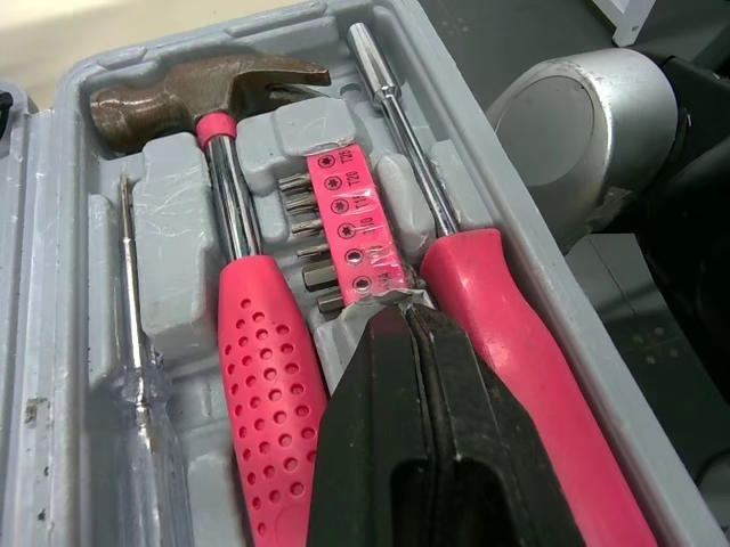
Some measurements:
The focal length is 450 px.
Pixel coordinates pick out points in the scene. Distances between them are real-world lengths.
- How long would a straight line from point (61, 319) to point (192, 215) be?
- 3.8 cm
- Quick one: how much further out is point (584, 137) than point (324, 166)?
- 9.8 cm
- What's the z-distance of point (192, 215) from the camera?
- 11.7 cm
- Estimate the camera's range to point (61, 319).
- 10.2 cm
